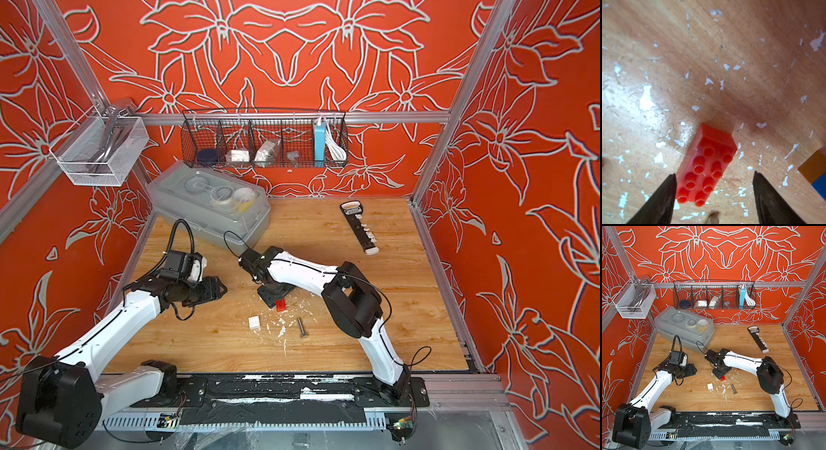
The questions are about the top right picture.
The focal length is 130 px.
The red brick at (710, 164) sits 1 cm from the gripper's fingertips.
